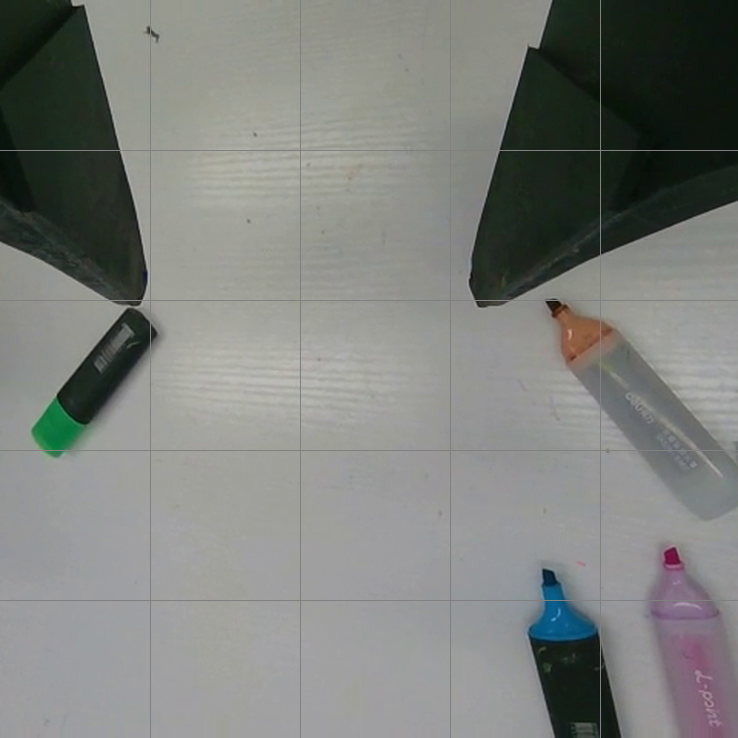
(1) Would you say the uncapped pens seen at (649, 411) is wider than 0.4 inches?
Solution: yes
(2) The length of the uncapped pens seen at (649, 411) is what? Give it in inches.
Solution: It comes to about 4.0 inches.
